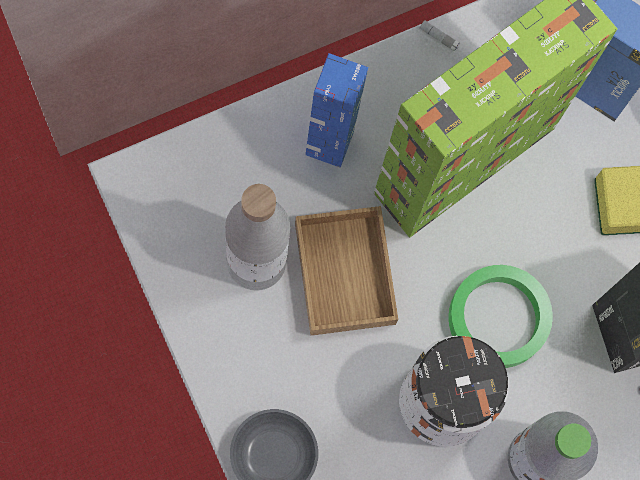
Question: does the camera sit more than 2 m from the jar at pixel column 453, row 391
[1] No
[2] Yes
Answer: 1

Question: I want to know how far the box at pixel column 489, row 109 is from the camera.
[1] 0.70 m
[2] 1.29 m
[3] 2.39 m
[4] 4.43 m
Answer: 2

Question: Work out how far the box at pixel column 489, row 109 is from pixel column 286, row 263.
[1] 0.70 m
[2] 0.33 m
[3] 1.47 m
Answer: 2

